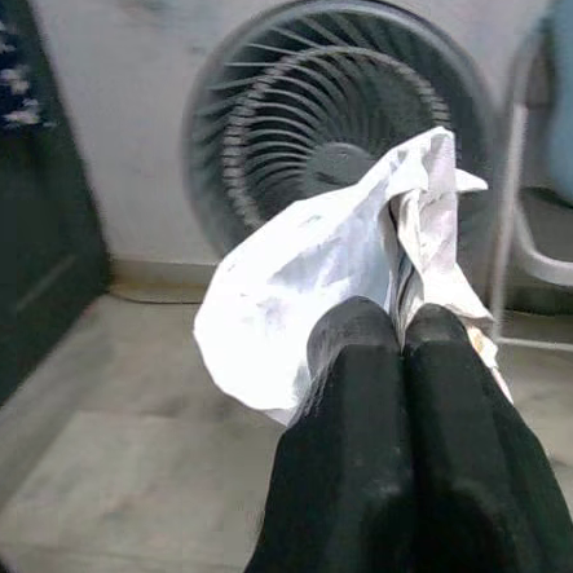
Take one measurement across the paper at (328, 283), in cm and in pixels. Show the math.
Real size ≈ 6.2 cm
Edges: (196, 317), (456, 252)
Apparent size = sqrt((456 - 196)^2 + (317 - 252)^2) = 268 px
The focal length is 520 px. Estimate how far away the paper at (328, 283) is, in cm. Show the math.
Distance from the camera = focal length * real size / apparent size = 520 * 6.2 / 268 = 12.0 cm
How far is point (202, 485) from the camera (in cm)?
92.1
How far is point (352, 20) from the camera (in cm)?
38.8
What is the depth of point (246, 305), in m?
0.12
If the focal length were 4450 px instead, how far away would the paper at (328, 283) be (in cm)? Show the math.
Distance from the camera = focal length * real size / apparent size = 4450 * 6.2 / 268 = 102.9 cm
